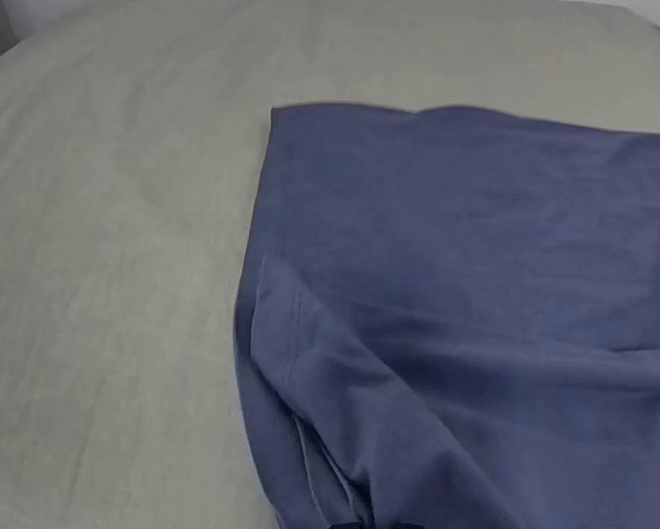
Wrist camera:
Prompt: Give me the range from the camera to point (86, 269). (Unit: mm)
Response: Roughly 239 millimetres.

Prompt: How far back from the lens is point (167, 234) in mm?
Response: The depth is 250 millimetres.

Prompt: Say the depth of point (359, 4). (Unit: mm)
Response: Point (359, 4) sits about 569 millimetres away.

